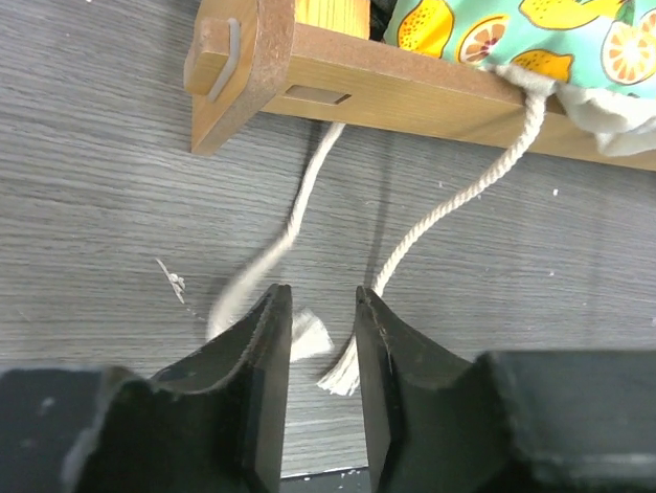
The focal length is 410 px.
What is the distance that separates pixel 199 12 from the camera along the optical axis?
0.574 feet

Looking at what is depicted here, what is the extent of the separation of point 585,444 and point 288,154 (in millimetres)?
198

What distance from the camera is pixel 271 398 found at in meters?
0.090

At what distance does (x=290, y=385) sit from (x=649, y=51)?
0.651 feet

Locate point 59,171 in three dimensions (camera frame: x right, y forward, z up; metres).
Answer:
(-0.111, 0.169, 0.031)

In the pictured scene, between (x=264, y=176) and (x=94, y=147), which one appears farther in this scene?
(x=264, y=176)

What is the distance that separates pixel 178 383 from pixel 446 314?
0.244 meters

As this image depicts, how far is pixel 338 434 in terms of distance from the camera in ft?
0.757

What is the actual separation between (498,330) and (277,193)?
7.26 inches

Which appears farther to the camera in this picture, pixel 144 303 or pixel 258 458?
pixel 144 303

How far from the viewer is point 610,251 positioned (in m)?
0.343

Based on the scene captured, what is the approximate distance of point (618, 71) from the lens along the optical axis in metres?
0.118

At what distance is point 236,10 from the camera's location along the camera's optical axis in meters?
0.113

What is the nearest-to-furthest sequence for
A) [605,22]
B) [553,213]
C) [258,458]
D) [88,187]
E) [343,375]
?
1. [258,458]
2. [605,22]
3. [88,187]
4. [343,375]
5. [553,213]

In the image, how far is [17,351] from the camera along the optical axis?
6.48 inches

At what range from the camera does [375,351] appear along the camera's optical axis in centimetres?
8.8

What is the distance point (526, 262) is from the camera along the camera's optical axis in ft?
0.973

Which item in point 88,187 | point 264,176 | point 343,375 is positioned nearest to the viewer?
point 88,187

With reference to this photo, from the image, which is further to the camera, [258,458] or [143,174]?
[143,174]

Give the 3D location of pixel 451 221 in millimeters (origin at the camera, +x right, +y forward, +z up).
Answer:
(79, 264, 16)

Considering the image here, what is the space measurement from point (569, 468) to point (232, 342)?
0.074m

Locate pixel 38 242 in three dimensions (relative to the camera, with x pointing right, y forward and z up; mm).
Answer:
(-118, 167, 2)

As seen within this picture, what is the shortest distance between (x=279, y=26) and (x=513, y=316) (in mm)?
263
